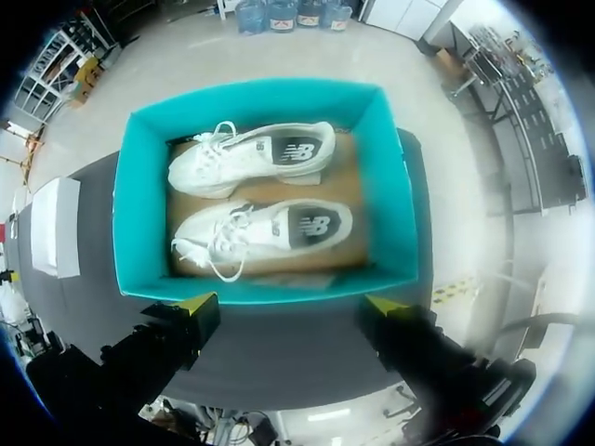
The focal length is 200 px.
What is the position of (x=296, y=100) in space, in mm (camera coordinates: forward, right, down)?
(261, 7, -193)

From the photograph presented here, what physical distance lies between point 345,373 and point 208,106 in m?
0.60

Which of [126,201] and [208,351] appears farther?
[208,351]

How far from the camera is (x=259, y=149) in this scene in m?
0.26

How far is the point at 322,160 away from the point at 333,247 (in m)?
0.16

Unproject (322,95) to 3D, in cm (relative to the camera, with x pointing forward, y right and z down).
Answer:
(24.7, 4.7, -19.7)

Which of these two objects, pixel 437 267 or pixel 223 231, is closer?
pixel 223 231

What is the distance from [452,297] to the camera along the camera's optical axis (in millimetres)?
1175

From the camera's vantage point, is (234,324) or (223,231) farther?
(234,324)

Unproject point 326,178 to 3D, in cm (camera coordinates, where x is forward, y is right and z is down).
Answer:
(35.9, 6.7, -8.7)

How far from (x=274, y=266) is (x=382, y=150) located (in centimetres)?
26.5

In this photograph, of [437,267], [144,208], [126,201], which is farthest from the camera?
[437,267]

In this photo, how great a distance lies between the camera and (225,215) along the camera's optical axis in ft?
0.92

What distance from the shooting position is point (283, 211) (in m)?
0.25

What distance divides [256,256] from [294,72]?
522mm

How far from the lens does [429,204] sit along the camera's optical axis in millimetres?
377

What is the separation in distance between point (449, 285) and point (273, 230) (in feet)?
5.59

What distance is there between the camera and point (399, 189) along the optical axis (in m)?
0.24

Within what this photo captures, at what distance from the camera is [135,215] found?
236 mm

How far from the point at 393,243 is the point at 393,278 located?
0.06 m

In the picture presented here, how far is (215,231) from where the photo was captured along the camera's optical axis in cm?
26.8

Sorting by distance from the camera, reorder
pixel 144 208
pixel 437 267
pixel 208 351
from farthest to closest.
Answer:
pixel 437 267 → pixel 208 351 → pixel 144 208

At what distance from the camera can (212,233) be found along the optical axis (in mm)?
268
